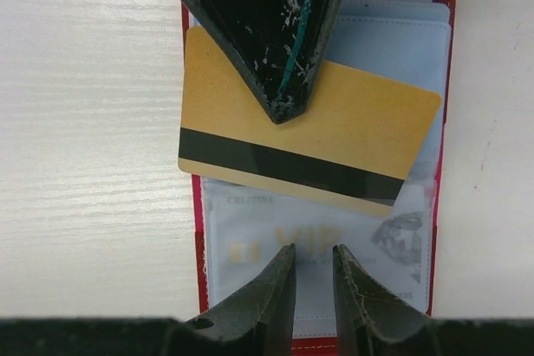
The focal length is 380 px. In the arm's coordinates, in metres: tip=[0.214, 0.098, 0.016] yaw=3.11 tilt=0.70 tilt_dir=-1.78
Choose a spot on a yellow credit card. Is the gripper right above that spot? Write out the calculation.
Yellow credit card: at (333, 158)
Going straight down, the gripper lands at: (312, 249)
Gap right in the picture ≈ 0.006 m
Gap up in the picture ≈ 0.037 m
Picture right, in the arm's axes = (cos(yaw), sin(yaw)) = (cos(3.11), sin(3.11)) = (-1.000, 0.032)
Picture up, in the arm's axes = (-sin(yaw), cos(yaw)) = (-0.032, -1.000)
Move = gap right * picture right + gap up * picture up = 0.006 * (-1.000, 0.032) + 0.037 * (-0.032, -1.000) = (-0.007, -0.037) m
Goal = tip + move = (0.214, 0.098) + (-0.007, -0.037) = (0.207, 0.061) m
Length of the move = sqrt((-0.007)^2 + (-0.037)^2) = 0.038 m
Lined up (within 0.02 m)? 0.038 >= 0.02, so no
